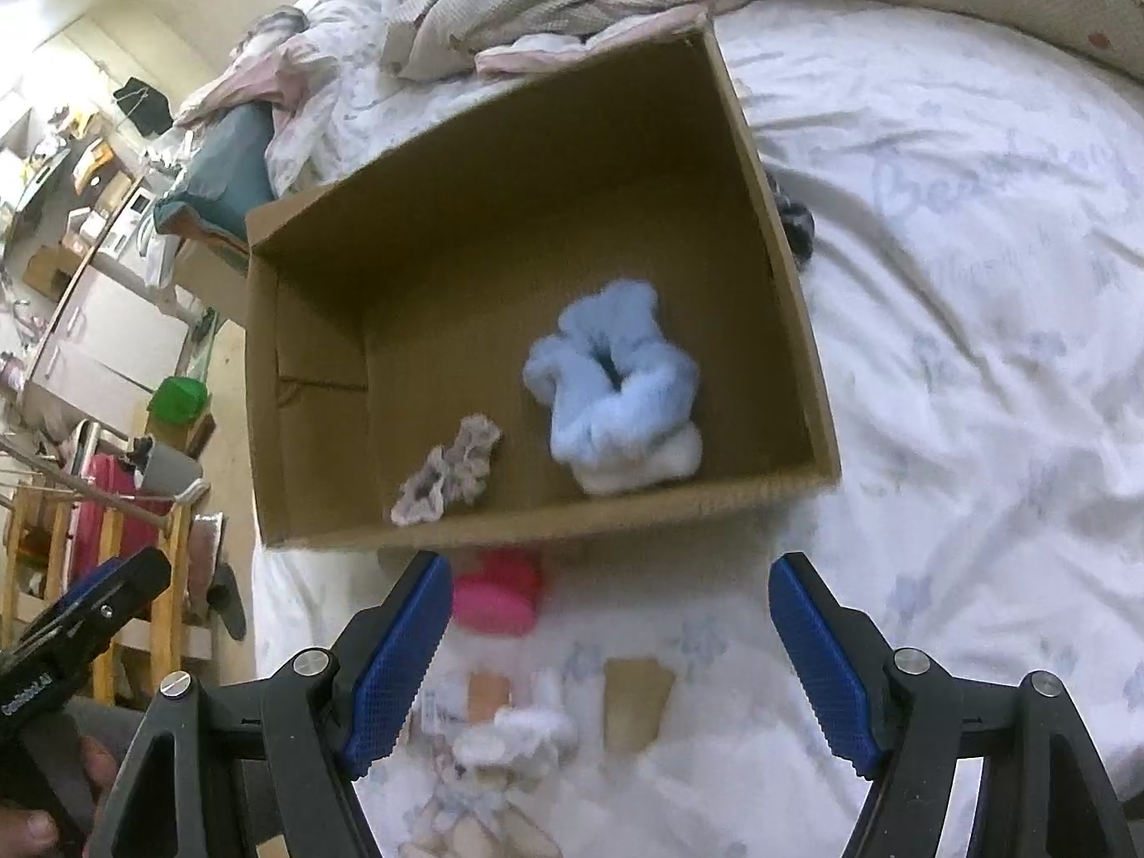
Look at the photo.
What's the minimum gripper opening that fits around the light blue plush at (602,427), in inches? 2.5
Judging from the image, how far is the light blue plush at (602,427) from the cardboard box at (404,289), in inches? 7.9
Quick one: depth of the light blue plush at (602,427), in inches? 8.5
